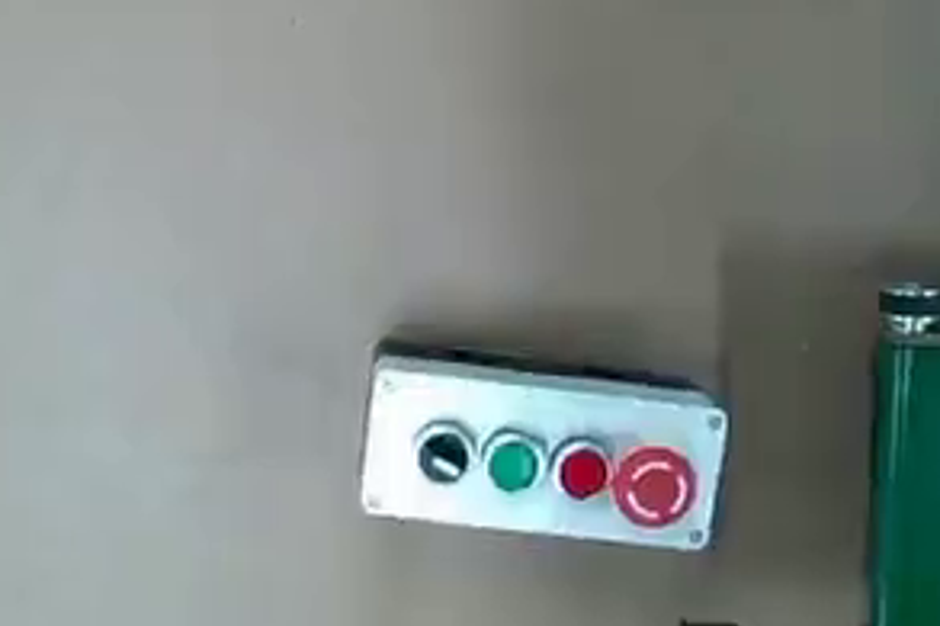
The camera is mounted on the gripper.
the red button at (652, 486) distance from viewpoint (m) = 0.578
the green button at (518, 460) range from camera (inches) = 23.0
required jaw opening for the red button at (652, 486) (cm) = 3.7
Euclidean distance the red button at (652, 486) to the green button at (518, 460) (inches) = 2.5
